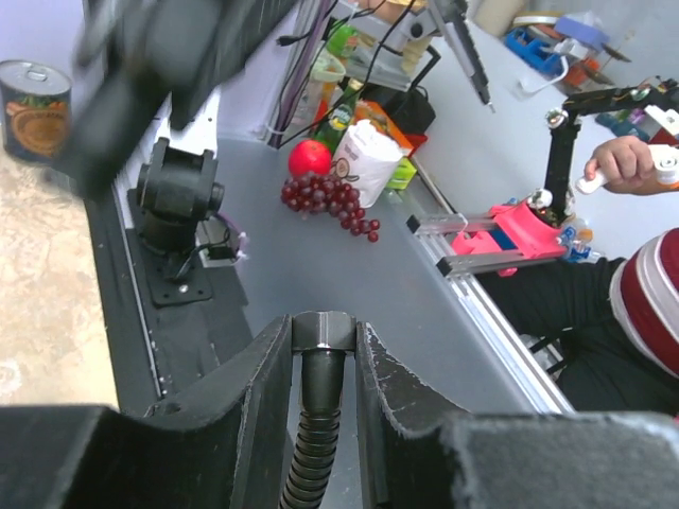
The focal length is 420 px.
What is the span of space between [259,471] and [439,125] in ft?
9.21

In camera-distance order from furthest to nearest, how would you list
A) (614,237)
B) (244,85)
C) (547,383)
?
(614,237), (244,85), (547,383)

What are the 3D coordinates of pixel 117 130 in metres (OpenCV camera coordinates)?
(-0.068, -0.038, 0.122)

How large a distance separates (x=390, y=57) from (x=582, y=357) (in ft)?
3.37

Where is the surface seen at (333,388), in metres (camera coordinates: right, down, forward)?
(-0.004, 0.043, 0.137)

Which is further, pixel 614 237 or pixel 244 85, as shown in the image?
pixel 614 237

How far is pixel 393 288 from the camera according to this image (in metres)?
0.68

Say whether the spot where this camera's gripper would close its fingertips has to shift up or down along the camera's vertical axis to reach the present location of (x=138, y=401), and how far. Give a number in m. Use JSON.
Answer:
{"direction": "down", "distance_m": 0.117}

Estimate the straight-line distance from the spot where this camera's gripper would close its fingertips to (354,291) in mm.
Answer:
488

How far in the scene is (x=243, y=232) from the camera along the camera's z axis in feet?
1.99

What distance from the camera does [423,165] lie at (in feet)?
9.18

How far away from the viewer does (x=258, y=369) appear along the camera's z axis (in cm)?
9.4

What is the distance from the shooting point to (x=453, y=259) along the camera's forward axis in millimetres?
767

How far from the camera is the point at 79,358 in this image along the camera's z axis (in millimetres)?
405

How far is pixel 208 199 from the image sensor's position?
0.45 meters

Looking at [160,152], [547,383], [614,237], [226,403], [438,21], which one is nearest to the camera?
[226,403]

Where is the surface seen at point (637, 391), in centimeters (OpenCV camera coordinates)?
(58.2, 26.8, 81.8)

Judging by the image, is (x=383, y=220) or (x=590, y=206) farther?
(x=590, y=206)

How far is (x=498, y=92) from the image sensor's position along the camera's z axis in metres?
2.33

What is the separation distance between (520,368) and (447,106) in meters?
2.27

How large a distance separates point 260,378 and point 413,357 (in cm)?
52.8

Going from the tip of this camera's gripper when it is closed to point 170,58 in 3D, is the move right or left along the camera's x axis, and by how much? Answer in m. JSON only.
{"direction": "left", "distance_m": 0.041}

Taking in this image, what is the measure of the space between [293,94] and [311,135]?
0.313 feet

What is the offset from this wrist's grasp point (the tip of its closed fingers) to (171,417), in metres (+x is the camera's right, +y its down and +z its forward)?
(-0.019, 0.000, -0.084)

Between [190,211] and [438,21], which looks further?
[438,21]

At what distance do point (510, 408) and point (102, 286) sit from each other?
1.880 feet

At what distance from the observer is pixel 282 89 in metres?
0.76
